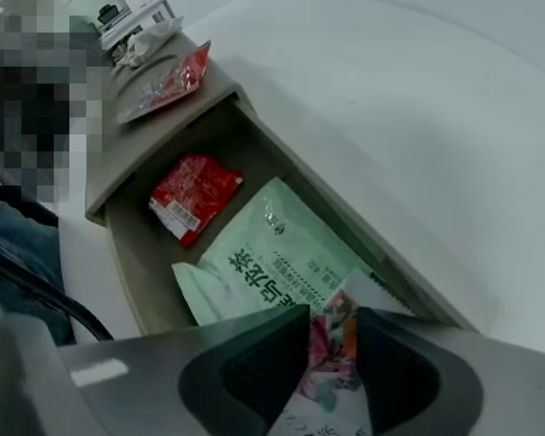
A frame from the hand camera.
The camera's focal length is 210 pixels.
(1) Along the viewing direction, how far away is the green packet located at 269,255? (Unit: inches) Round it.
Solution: The depth is 5 inches.
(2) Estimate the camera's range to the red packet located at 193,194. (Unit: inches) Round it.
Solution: Close to 6 inches.
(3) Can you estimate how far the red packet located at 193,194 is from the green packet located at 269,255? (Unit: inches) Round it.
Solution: 3 inches
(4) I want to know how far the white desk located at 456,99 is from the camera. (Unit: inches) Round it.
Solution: Roughly 5 inches.
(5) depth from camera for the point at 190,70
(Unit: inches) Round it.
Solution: Approximately 5 inches.
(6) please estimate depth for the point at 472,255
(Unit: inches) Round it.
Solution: The camera is 3 inches from the point at 472,255.
